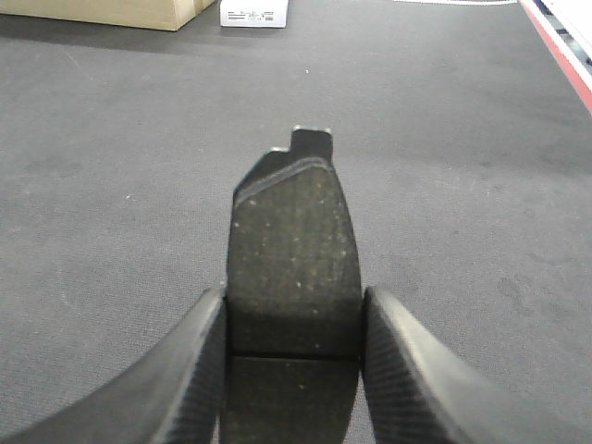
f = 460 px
Need the closer of the surface at (281,235) and the surface at (232,89) to the camera. Answer in a sentence.
=> Between the surface at (281,235) and the surface at (232,89), the lens is nearest to the surface at (281,235).
Estimate depth: the surface at (299,177). No need to be exact. Answer in a sentence.
=> The distance between the lens and the surface at (299,177) is 5 inches.
Say which is more distant from the camera: the surface at (506,143) or the surface at (445,18). Answer in a sentence.
=> Between the surface at (506,143) and the surface at (445,18), the one lying at greater depth is the surface at (445,18).
The surface at (23,135) closer than the surface at (418,95)?
=> Yep.
What's the as-the-crow-flies distance from the surface at (232,89) to the surface at (418,95)? No need to be exact. Answer in a sentence.
=> The straight-line distance between the surface at (232,89) and the surface at (418,95) is 12 inches.
Distance of the surface at (23,135) relative to the surface at (506,143)? No need to be exact. Reply in plain English.
=> Straight-line distance, the surface at (506,143) to the surface at (23,135): 26 inches.
